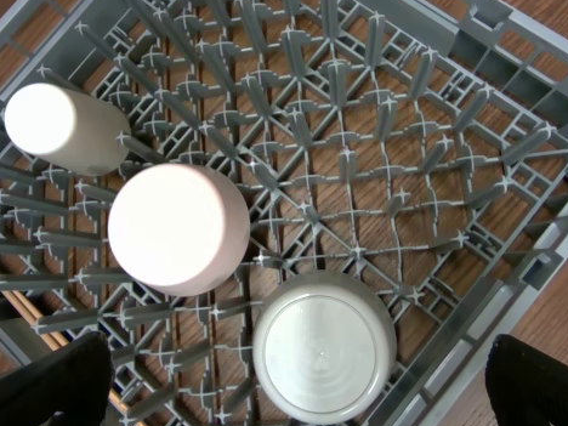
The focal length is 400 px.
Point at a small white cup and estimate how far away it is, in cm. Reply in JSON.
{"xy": [64, 126], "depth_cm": 30.7}
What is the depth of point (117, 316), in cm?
38.3
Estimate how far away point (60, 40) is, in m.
0.394
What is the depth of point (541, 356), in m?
0.079
